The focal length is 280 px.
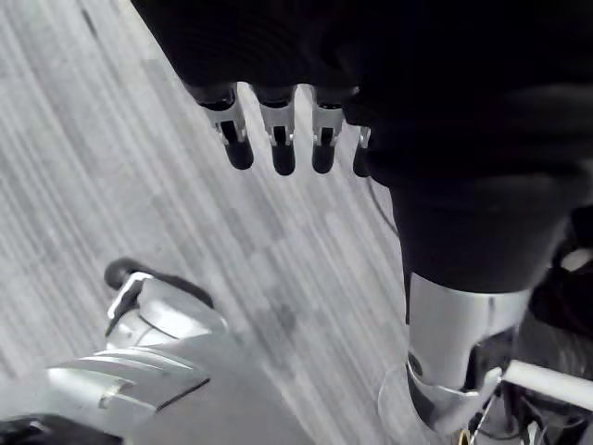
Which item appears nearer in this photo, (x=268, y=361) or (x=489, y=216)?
(x=489, y=216)

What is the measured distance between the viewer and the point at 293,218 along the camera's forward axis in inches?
25.11

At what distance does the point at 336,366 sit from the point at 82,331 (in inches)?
20.23

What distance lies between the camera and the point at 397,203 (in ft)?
0.25

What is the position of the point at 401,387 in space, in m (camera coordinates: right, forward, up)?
(0.254, 0.743, -0.412)

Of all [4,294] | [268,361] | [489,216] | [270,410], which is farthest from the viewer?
[268,361]

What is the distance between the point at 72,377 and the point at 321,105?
184 millimetres

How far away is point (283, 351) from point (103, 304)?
0.36 metres

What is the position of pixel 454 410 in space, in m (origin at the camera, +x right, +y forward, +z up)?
(0.057, 0.108, -0.068)

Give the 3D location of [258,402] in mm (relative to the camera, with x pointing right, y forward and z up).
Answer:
(-34, 208, -126)

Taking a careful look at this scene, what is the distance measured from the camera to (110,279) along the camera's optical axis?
49.5 centimetres

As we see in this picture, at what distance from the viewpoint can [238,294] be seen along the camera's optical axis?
0.58 meters

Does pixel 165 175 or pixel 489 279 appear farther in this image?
pixel 165 175

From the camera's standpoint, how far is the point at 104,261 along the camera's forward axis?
1.620ft

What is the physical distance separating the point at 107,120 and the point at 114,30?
0.17 m

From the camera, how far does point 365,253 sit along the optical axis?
2.357 feet

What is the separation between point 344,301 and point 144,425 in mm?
591

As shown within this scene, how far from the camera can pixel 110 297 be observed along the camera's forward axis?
19.52 inches

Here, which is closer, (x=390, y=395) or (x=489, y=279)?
(x=489, y=279)

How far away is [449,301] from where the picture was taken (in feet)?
0.26

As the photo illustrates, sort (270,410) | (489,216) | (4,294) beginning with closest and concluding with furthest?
(489,216) → (270,410) → (4,294)

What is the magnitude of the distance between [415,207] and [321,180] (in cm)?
61.2

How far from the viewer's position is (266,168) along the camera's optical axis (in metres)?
0.61
